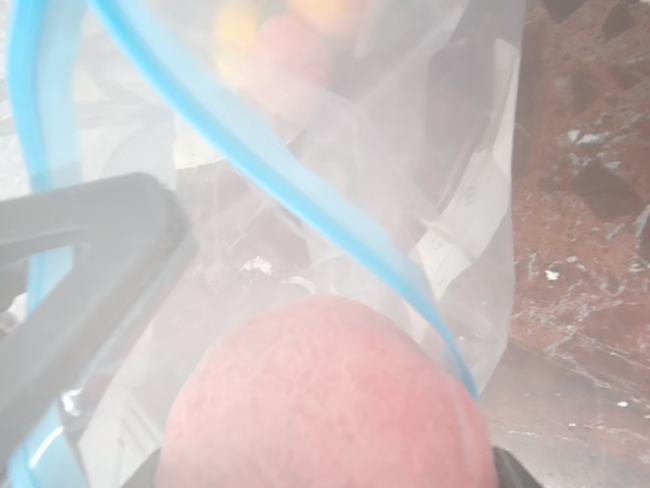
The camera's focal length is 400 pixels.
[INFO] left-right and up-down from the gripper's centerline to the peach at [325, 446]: Left by 0.1 centimetres / up by 2.4 centimetres
